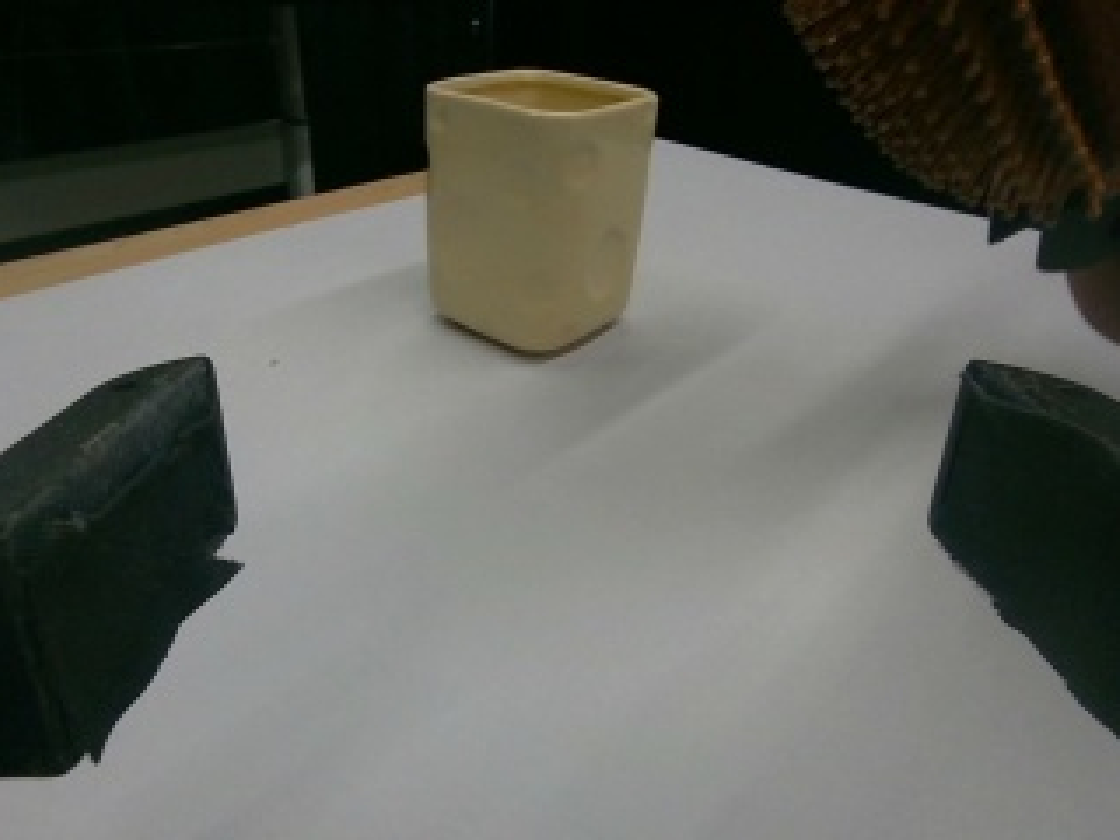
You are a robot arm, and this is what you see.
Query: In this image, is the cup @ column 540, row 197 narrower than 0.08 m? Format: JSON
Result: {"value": false}
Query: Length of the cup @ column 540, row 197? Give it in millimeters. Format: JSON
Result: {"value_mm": 140}
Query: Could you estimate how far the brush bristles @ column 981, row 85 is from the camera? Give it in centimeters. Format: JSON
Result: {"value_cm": 18.7}
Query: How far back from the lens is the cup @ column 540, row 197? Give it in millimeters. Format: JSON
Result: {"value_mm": 306}
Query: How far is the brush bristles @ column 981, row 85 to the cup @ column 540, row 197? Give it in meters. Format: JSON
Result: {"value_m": 0.161}
